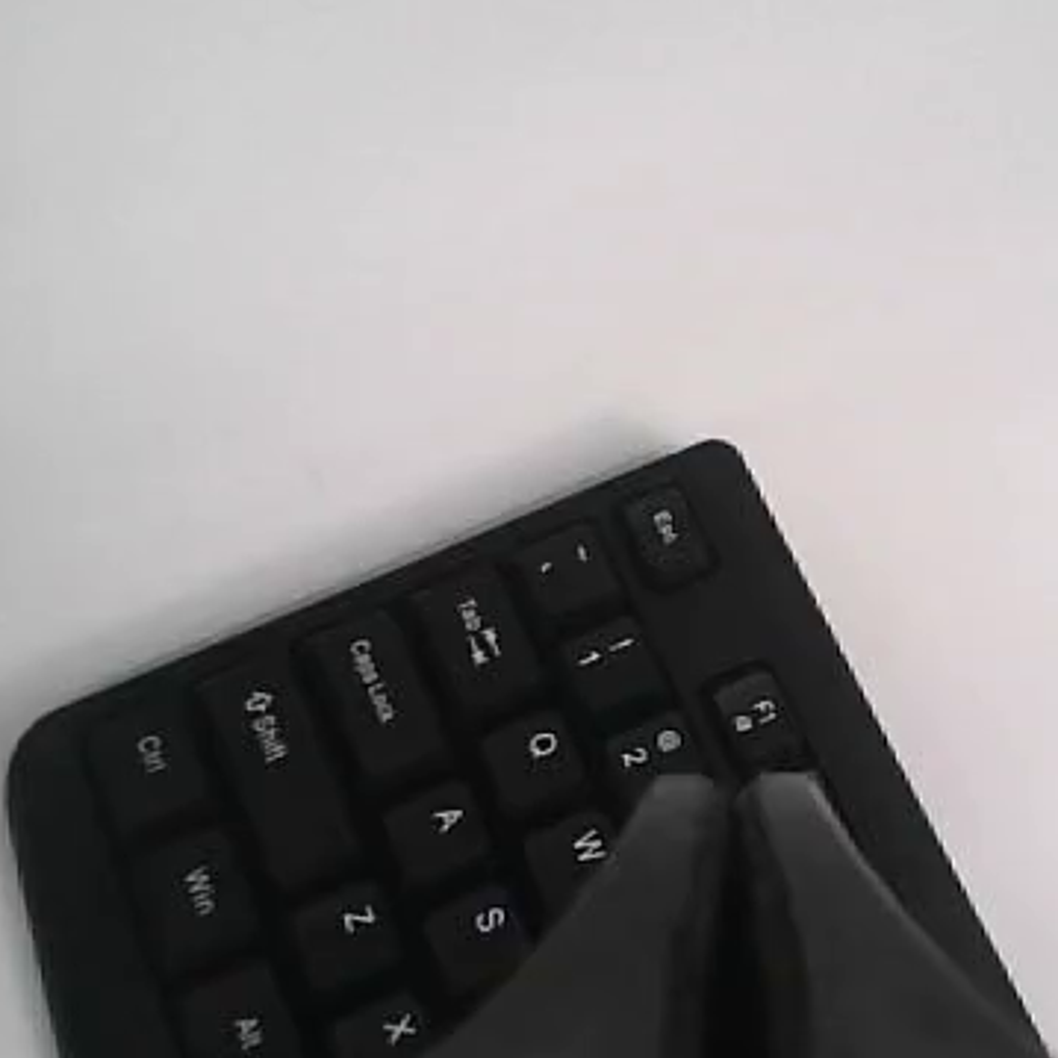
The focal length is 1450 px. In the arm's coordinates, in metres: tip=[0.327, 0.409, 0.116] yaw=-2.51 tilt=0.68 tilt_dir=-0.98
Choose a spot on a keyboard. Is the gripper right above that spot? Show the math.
Keyboard: at (296, 844)
Spot straight below the gripper: (670, 1003)
Gap right in the image ≈ -0.062 m
Gap up in the image ≈ 0.023 m
Image right, in the arm's axes = (cos(yaw), sin(yaw)) = (cos(-2.51), sin(-2.51)) = (-0.807, -0.590)
Image up, in the arm's axes = (-sin(yaw), cos(yaw)) = (0.590, -0.807)
Move = gap right × image right + gap up × image up = -0.062 × (-0.807, -0.590) + 0.023 × (0.590, -0.807) = (0.064, 0.018) m
Goal = tip + move = (0.327, 0.409) + (0.064, 0.018) = (0.391, 0.427) m
Distance to move = √(0.064² + 0.018²) = 0.066 m
Lined up (within 0.02 m)? 0.066 ≥ 0.02, so no
